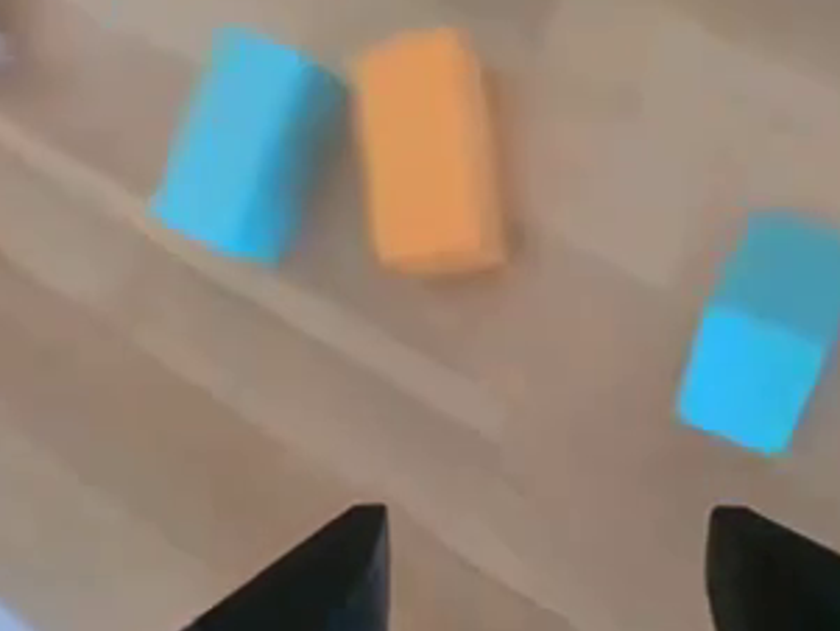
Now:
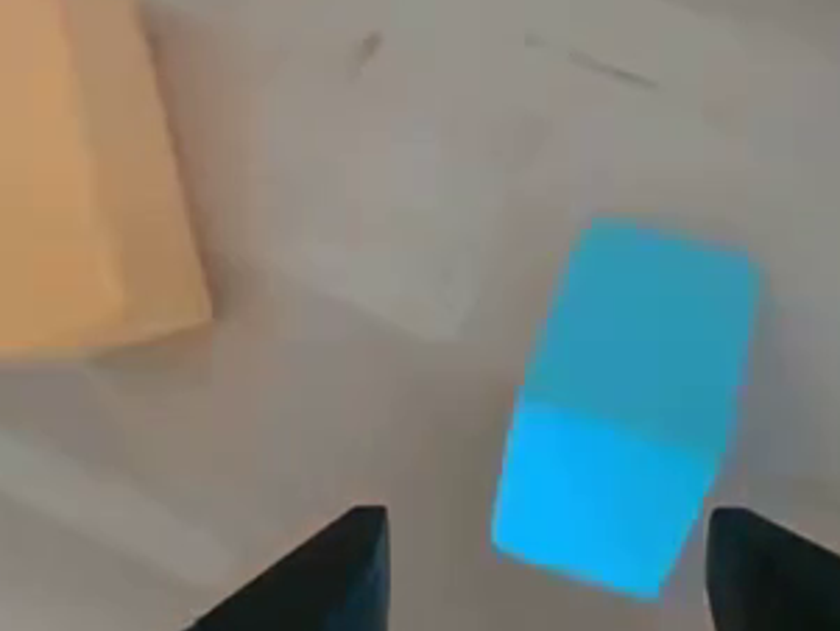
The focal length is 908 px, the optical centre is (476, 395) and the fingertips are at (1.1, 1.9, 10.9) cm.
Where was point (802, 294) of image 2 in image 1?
out of view
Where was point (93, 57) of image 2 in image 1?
[469, 99]
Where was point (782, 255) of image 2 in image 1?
out of view
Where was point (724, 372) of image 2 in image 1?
[835, 298]
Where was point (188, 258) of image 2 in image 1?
[498, 222]
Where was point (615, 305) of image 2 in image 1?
[769, 257]
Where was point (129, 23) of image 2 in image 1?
[484, 80]
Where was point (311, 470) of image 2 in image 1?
[561, 360]
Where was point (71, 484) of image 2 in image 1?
[405, 362]
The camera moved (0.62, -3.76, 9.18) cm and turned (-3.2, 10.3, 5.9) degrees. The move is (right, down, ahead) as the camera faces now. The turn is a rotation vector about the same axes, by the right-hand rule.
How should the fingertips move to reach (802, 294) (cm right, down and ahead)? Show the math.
Same point in image 1: out of view, so can't triangulate
Depth by eye ≈ 14.5 cm
Right of the camera = (x - centre x) × depth / focal length = (802 - 476) × 14.5 / 908 = 5.2 cm
Down from the camera = (y - centre y) × depth / focal length = (294 - 395) × 14.5 / 908 = -1.6 cm
From the fingertips = (right, down, depth) - fingertips = (5.2, -1.6, 14.5) - (1.1, 1.9, 10.9) = (4.1, -3.5, 3.6) cm
Between the fingers? no
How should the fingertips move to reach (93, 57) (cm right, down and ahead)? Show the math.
Same point in image 1: (469, 99)
Lens distortion: small
With the camera's turn undone = (469, 99) rotated by (3.2, -10.3, -5.9) degrees = (267, 46)
Parallax in x = 267 - 93 = 174 px
Pixels from centre = 267 - 476 = -209 px
Depth = (focal length × move right - pixels from centre × move ahead) / parallax = (908 × 0.62 - (-209) × 9.18) / 174 = (562.96 - (-1918.62)) / 174 = 2481.58 / 174 = 14.3 cm
Right of the camera = (x - centre x) × depth / focal length = (93 - 476) × 14.3 / 908 = -6.0 cm
Down from the camera = (y - centre y) × depth / focal length = (57 - 395) × 14.3 / 908 = -5.3 cm
From the fingertips = (right, down, depth) - fingertips = (-6.0, -5.3, 14.3) - (1.1, 1.9, 10.9) = (-7.1, -7.2, 3.4) cm
Between the fingers? no
